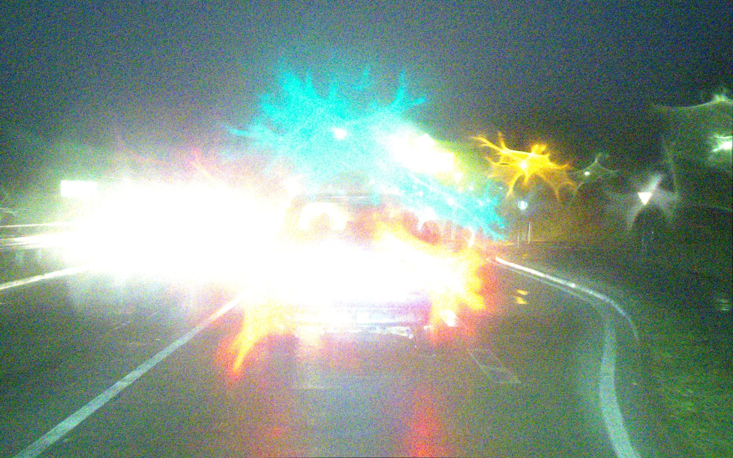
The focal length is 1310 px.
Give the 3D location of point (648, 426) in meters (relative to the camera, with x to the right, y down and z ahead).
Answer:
(2.08, 1.47, 9.54)

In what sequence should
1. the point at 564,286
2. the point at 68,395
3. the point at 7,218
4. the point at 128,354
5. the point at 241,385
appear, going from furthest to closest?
the point at 7,218 → the point at 564,286 → the point at 128,354 → the point at 241,385 → the point at 68,395

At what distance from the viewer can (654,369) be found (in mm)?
11818

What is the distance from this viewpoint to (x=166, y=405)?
10.3 meters

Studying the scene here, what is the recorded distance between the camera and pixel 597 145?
53307 mm

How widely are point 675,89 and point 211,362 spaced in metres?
42.6

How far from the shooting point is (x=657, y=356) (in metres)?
13.3

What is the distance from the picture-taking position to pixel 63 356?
44.5ft

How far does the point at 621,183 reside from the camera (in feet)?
175

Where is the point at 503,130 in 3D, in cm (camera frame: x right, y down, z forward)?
(668, -447, 6247)

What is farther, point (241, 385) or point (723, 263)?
point (723, 263)

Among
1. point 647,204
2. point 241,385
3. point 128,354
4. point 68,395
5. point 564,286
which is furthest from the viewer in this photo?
point 647,204

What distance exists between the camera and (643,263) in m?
43.3

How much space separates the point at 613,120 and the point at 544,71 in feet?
30.7

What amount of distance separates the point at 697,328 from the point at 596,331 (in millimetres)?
1340

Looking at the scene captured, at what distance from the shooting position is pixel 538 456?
27.0 ft

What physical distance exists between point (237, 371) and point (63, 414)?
3.21m

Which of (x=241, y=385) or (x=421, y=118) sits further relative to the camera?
(x=421, y=118)

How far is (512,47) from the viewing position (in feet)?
204

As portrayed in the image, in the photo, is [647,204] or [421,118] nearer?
[647,204]

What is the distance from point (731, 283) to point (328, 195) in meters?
18.7

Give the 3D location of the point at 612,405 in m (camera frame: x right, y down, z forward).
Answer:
(2.00, 1.45, 10.51)

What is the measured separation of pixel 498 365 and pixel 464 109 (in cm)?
5044
